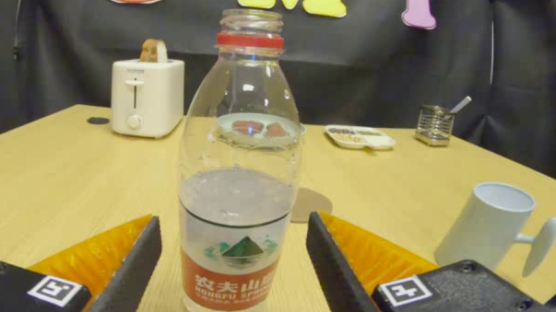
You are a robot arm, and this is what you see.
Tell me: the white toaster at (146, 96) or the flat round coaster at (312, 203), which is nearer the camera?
The flat round coaster

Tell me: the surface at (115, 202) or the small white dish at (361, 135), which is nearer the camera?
The surface at (115, 202)

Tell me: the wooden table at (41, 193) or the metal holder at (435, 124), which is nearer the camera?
The wooden table

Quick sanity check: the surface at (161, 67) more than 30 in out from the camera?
Nope

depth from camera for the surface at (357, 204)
0.388 m

